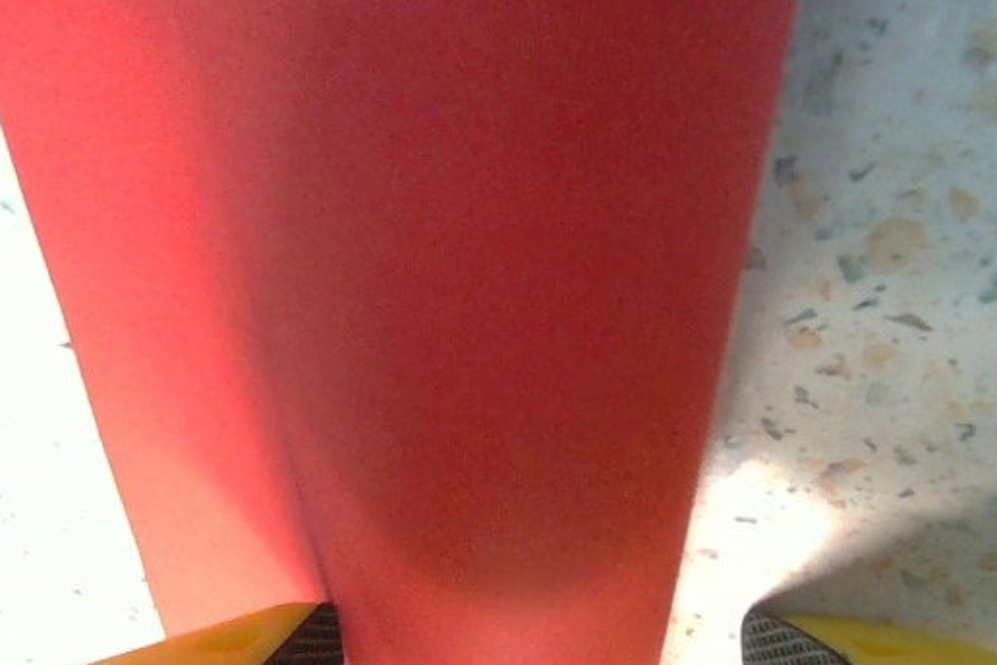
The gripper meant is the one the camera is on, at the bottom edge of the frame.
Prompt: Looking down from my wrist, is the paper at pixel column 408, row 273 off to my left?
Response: Yep

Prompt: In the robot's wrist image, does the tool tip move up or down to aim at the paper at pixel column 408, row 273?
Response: Up

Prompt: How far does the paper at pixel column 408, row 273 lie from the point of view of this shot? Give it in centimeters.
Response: 7.6 cm

